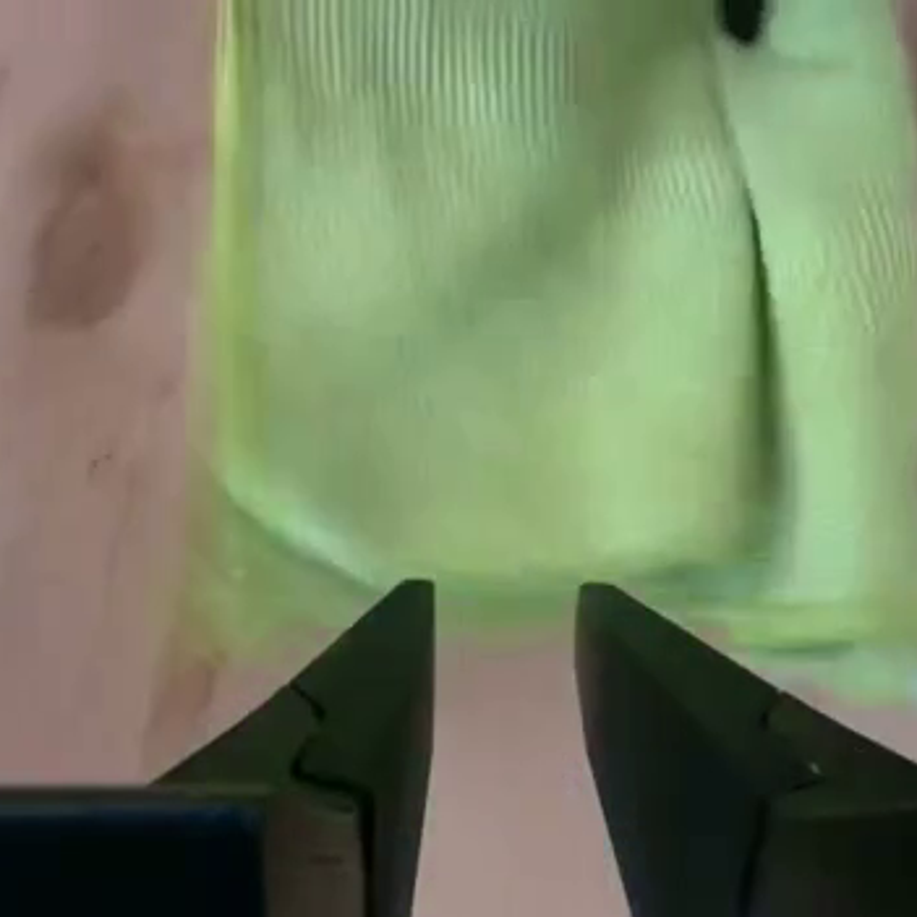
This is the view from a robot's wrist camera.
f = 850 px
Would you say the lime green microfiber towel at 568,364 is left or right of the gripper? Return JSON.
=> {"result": "right"}
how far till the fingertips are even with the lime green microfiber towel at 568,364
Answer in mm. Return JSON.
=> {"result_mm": 56}
